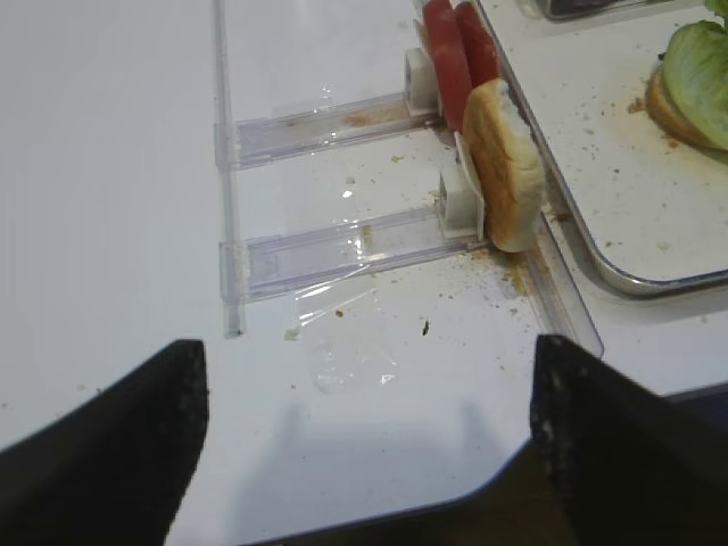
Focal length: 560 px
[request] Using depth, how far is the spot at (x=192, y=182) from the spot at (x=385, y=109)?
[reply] It comes to 140 millimetres.
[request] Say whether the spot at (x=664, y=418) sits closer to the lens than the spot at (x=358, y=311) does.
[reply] Yep
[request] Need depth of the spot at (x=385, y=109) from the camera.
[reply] The spot at (x=385, y=109) sits about 388 millimetres away.
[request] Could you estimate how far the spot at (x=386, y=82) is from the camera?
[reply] It's roughly 404 millimetres from the lens.
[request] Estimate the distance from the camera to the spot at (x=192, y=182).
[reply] Maybe 372 millimetres.
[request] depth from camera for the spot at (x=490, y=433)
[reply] It's about 264 millimetres away.
